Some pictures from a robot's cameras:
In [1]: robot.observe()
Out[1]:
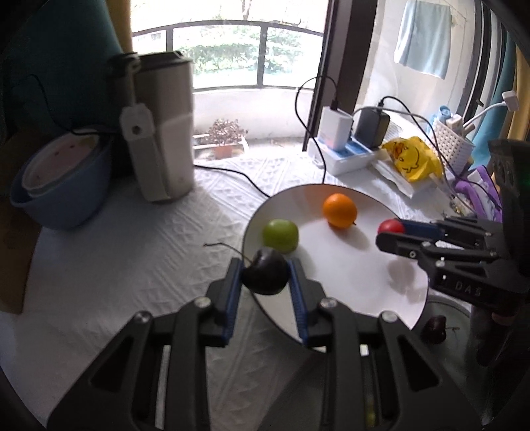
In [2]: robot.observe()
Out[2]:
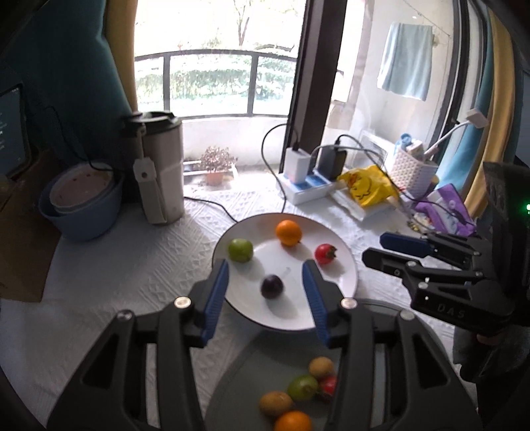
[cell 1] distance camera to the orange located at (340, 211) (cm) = 19
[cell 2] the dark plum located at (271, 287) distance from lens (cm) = 20
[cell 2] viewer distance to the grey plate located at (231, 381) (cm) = 14
